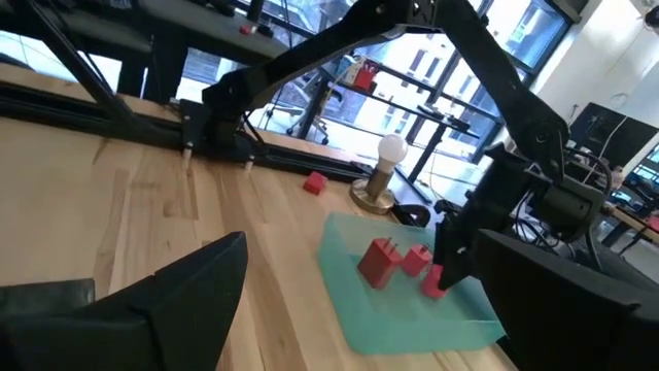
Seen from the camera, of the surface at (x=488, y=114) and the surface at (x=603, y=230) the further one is the surface at (x=488, y=114).
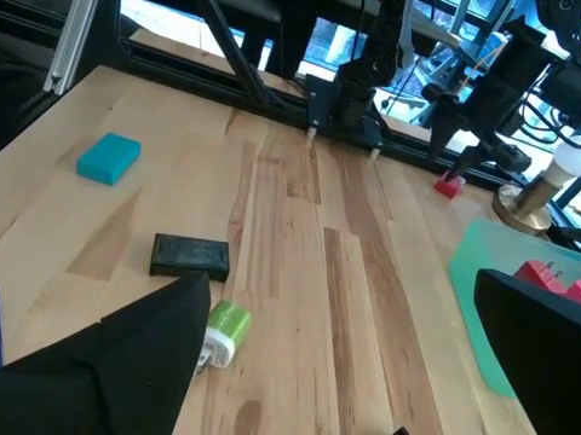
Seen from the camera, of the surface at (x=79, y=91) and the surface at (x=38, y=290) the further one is the surface at (x=79, y=91).
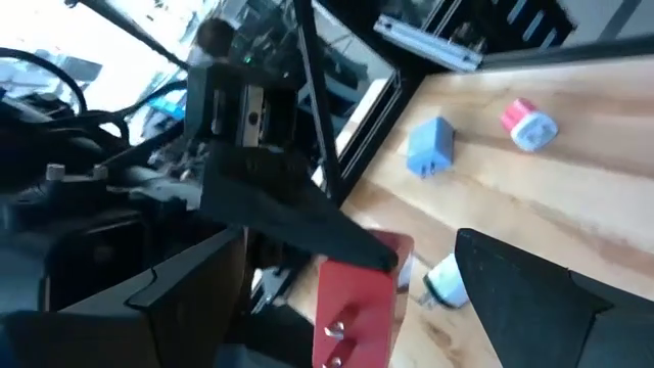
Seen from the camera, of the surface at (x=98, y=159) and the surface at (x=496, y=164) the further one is the surface at (x=496, y=164).
